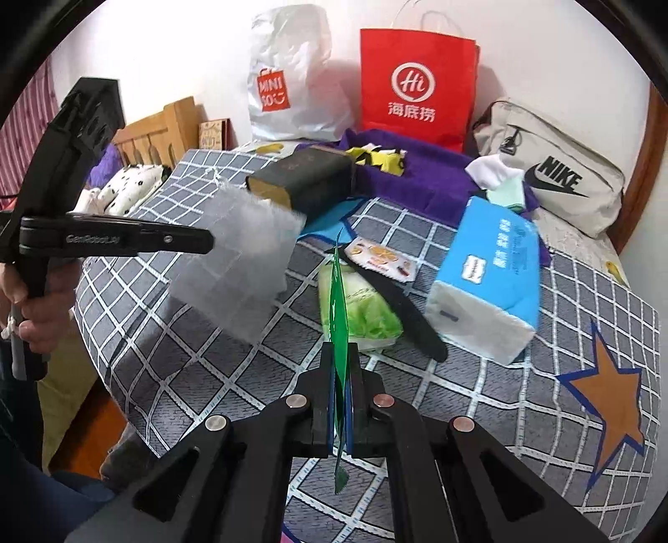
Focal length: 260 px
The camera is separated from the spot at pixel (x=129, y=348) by 18.5 cm.
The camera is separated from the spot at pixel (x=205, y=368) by 17.8 cm.
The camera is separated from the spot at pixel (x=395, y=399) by 7.9 cm.
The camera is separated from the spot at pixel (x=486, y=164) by 32.8 cm.
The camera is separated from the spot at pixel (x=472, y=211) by 22.6 cm.
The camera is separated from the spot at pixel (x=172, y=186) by 39.3 cm.
